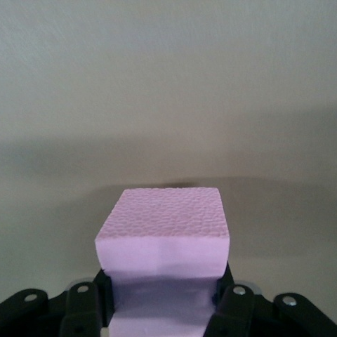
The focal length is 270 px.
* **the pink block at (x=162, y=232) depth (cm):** 12.0
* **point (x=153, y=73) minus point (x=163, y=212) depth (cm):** 5.0
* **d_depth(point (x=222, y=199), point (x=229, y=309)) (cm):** 11.7
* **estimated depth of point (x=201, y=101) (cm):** 19.1
